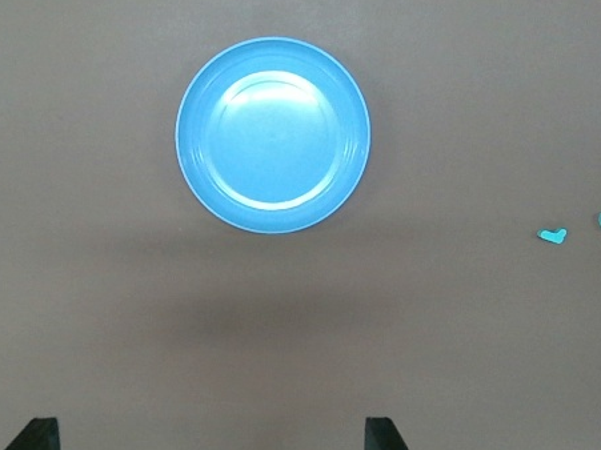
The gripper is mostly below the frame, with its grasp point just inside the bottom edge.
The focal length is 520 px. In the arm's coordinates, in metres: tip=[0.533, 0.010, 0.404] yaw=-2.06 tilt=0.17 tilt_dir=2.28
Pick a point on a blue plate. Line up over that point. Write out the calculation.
Blue plate: at (273, 120)
Where the gripper would land: (259, 200)
Gap right in the image ≈ 0.016 m
Gap up in the image ≈ 0.082 m
Image right, in the arm's axes = (cos(yaw), sin(yaw)) = (cos(-2.06), sin(-2.06)) = (-0.470, -0.883)
Image up, in the arm's axes = (-sin(yaw), cos(yaw)) = (0.883, -0.470)
Move = gap right · image right + gap up · image up = 0.016 · (-0.470, -0.883) + 0.082 · (0.883, -0.470) = (0.065, -0.053) m
Goal = tip + move = (0.533, 0.010) + (0.065, -0.053) = (0.598, -0.043) m
Length of the move = √(0.065² + (-0.053)²) = 0.084 m
Lined up before moving (within 0.02 m)? 0.084 ≥ 0.02, so no
